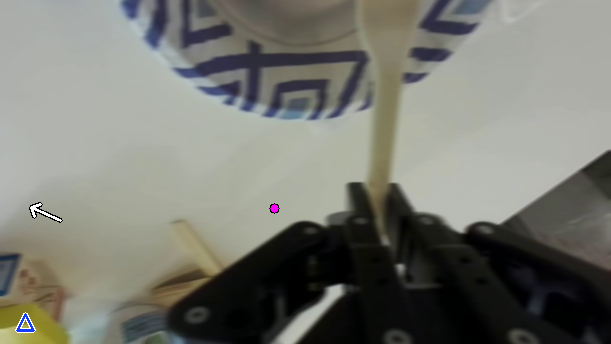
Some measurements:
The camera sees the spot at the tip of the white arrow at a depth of 21 centimeters.
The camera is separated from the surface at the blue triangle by 22 centimeters.
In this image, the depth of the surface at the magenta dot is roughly 27 centimeters.
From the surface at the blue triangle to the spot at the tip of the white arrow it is 7 centimeters.
